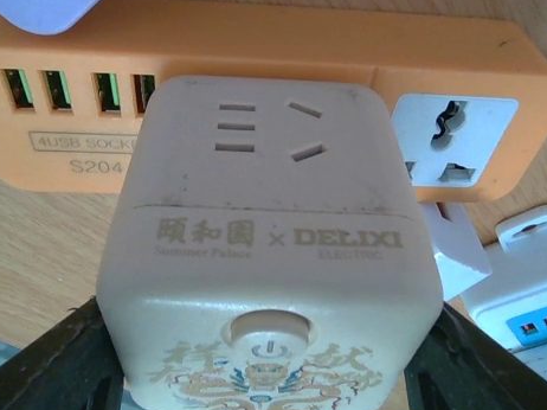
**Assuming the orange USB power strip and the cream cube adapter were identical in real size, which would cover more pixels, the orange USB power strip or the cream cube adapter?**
the cream cube adapter

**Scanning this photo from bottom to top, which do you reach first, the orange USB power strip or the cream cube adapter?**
the cream cube adapter

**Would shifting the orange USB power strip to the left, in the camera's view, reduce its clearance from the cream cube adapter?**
no

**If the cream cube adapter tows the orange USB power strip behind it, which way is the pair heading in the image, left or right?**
right

